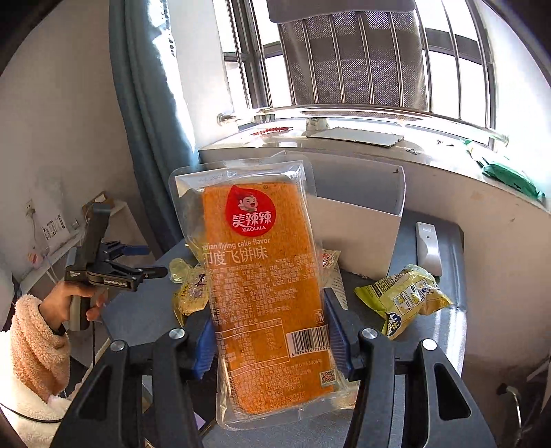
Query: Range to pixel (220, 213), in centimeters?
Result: In this image, the depth of pixel (220, 213) is roughly 10.1 cm.
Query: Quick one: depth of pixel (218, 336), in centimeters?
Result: Seen from the camera, pixel (218, 336) lies at a depth of 8.8 cm.
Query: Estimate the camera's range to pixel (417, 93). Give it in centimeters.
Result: The distance from the camera to pixel (417, 93) is 52.8 cm.
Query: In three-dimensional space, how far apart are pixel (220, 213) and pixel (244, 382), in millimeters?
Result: A straight line from pixel (220, 213) to pixel (244, 382) would be 83 mm long.
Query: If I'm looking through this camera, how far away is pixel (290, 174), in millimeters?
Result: Seen from the camera, pixel (290, 174) lies at a depth of 117 mm.
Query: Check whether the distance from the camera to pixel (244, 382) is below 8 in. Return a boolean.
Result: True
